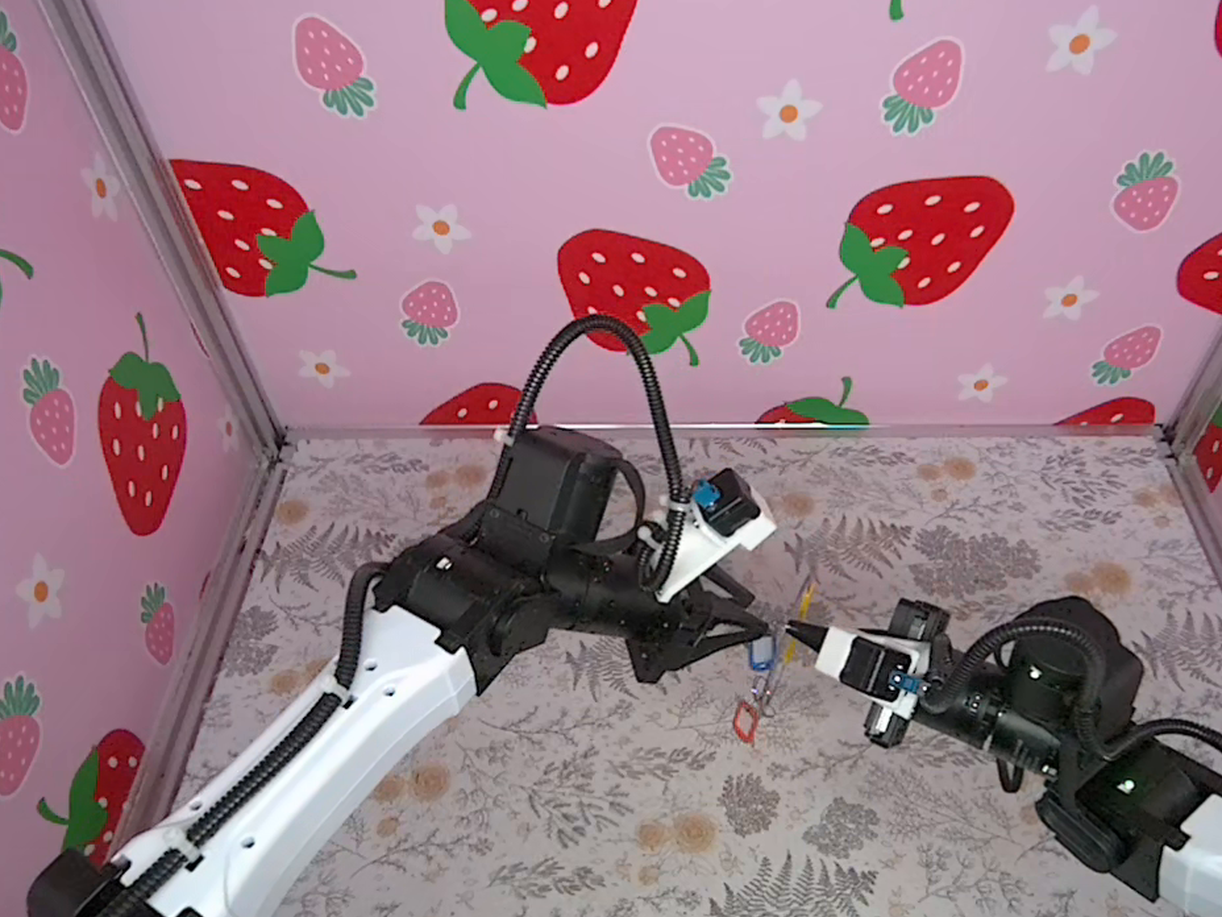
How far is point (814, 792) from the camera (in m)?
0.933
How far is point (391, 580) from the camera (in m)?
0.535
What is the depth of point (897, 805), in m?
0.925
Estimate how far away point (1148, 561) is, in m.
1.114
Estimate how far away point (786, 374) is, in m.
1.205
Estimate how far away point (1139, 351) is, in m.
1.191
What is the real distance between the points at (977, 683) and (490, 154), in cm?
71.2
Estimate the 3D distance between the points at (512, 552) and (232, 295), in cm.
73.3
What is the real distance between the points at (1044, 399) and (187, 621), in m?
1.082
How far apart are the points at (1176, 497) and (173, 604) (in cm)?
118.8
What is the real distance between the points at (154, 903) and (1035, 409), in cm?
114.6
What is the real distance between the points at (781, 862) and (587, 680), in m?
0.272
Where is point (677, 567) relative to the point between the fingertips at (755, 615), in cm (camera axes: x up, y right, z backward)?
4.1, -5.8, 11.0
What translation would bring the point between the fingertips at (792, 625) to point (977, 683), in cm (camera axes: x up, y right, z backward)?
-3.0, 11.2, 7.9
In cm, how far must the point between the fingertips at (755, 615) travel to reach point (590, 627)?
14.2
